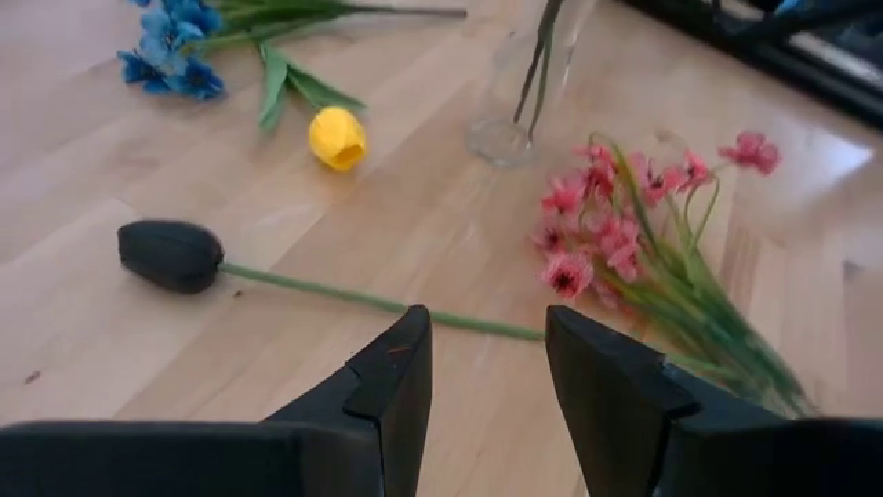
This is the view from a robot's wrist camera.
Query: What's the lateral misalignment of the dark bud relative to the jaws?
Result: 137 mm left
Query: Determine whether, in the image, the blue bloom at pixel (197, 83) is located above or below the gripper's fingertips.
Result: above
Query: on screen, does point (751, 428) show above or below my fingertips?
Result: below
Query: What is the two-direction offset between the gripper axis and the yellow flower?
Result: 73 mm left, then 25 mm up
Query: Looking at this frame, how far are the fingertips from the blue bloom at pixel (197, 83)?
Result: 281 mm
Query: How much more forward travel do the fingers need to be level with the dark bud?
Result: 95 mm
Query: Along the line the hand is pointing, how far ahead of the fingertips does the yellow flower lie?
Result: 169 mm
